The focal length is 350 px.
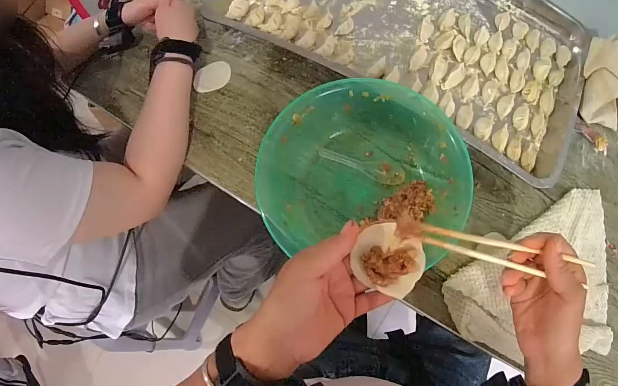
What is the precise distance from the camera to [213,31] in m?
0.54

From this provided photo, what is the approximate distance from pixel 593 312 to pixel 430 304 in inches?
10.58

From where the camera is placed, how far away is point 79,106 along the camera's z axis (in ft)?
1.70

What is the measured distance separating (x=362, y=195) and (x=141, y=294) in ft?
1.40

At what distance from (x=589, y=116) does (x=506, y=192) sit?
22.4cm

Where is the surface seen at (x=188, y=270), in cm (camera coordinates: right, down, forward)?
(-22.8, 14.1, 62.4)

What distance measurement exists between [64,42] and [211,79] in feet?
1.18

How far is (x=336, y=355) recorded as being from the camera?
45.9cm

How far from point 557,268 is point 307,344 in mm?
215

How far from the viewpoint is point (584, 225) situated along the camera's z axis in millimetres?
397

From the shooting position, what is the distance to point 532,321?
0.838 feet

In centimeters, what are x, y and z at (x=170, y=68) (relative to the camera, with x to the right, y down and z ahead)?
(-18.9, -17.3, 43.6)

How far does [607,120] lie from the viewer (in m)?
0.43

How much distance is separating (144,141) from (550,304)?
490mm

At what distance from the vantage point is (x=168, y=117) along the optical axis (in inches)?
17.12

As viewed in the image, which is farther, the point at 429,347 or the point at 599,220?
the point at 429,347

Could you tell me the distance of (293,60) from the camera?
505 millimetres

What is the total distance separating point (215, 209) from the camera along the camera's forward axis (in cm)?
64.7

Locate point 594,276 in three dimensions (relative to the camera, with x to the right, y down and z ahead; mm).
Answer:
(414, 111, 376)
